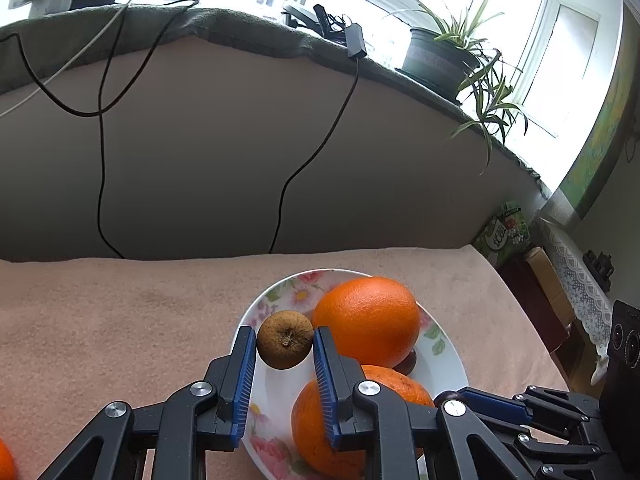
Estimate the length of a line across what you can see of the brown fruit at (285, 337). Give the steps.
Actual size ≈ 2.6 cm
Opposite edges: (285, 310), (285, 369)
Size in pixels = 369 - 310 = 59 px
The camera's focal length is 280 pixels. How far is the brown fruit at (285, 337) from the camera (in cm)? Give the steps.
Distance = focal length × actual size / size in pixels = 280 × 2.6 / 59 = 12.3 cm
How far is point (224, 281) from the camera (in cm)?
21.7
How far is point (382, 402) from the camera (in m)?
0.071
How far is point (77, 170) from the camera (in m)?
0.242
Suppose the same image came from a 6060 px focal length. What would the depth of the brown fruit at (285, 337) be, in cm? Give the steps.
Distance = focal length × actual size / size in pixels = 6060 × 2.6 / 59 = 267.1 cm
